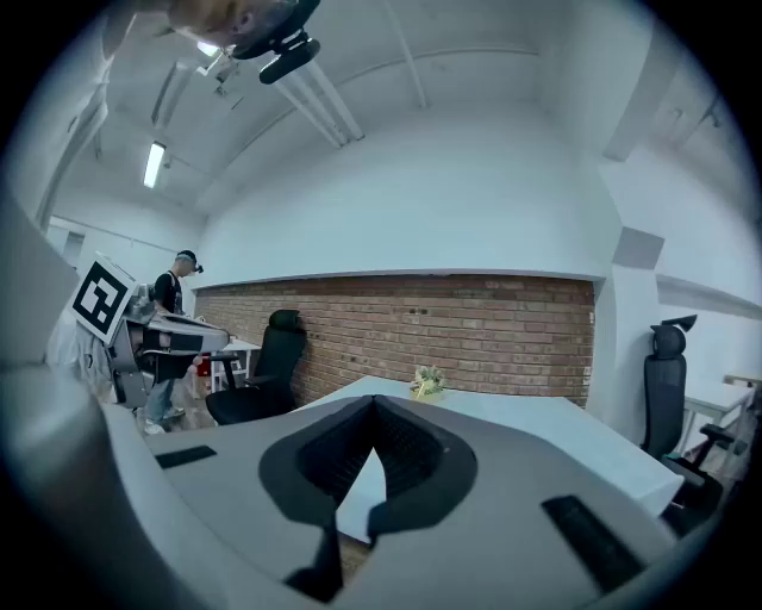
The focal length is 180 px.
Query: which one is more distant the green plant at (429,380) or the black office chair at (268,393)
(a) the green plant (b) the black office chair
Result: b
